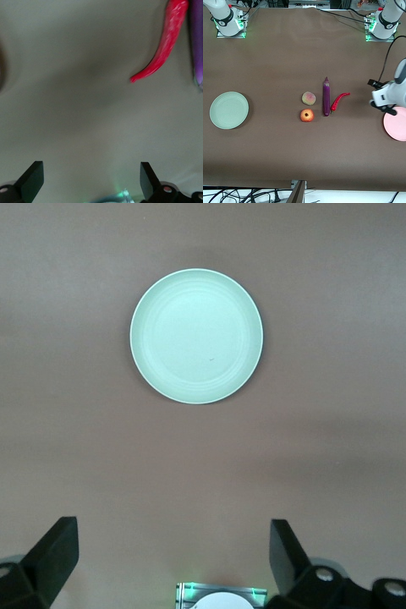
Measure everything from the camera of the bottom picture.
Find the true width of the green plate at pixel x=196, y=336. 228 mm.
Give the depth of the green plate at pixel x=196, y=336 relative to the camera. 569 mm.
